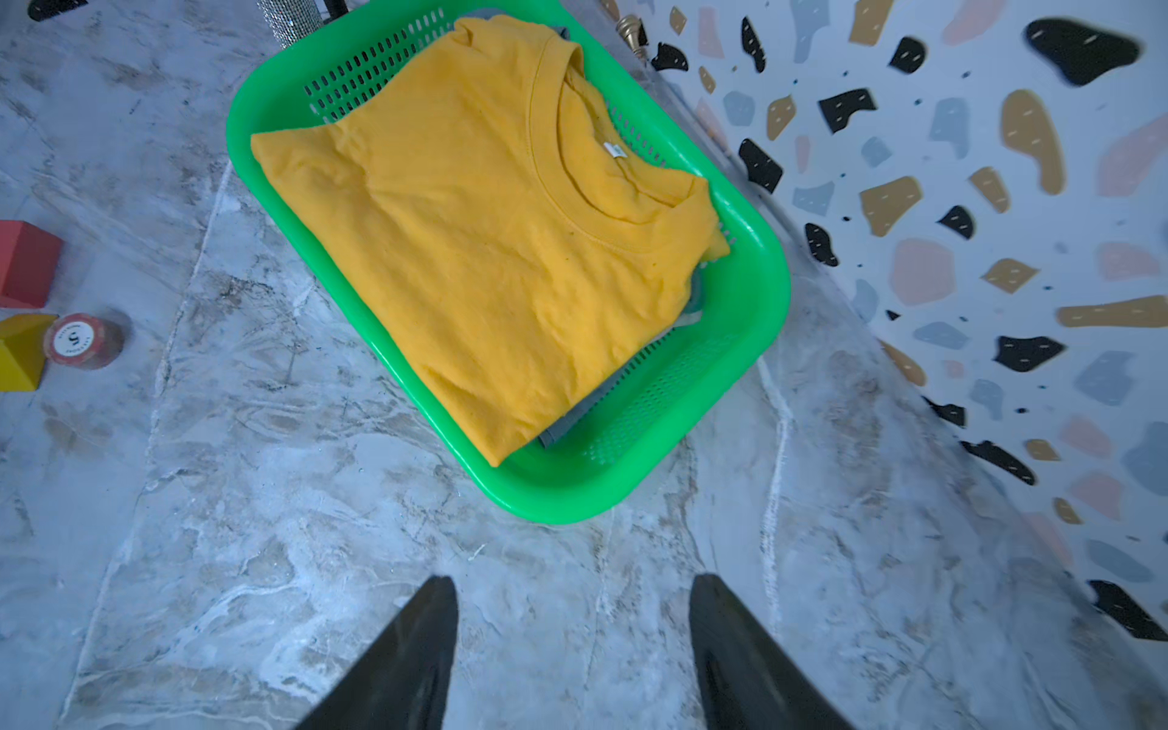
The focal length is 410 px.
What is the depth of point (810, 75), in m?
0.348
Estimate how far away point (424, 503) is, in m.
0.327
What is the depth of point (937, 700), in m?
0.334
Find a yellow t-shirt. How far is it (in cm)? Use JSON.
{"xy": [517, 247], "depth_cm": 28.8}
